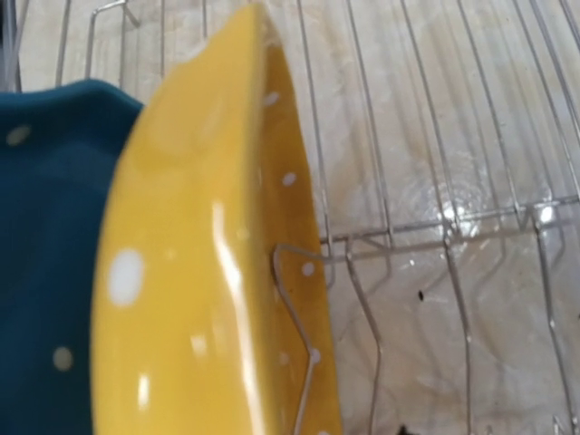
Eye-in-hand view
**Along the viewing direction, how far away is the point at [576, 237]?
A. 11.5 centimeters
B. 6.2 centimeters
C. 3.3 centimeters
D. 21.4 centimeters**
D.

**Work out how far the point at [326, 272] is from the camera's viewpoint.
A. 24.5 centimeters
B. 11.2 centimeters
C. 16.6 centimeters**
A.

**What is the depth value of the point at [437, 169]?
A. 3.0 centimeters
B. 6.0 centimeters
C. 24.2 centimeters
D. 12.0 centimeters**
C.

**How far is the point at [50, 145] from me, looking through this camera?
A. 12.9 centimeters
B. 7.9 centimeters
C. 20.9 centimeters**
A.

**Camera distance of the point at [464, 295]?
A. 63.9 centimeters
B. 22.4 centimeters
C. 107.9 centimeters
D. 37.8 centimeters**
B.

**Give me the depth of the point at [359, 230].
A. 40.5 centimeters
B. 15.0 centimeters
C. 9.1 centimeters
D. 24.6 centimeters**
D.

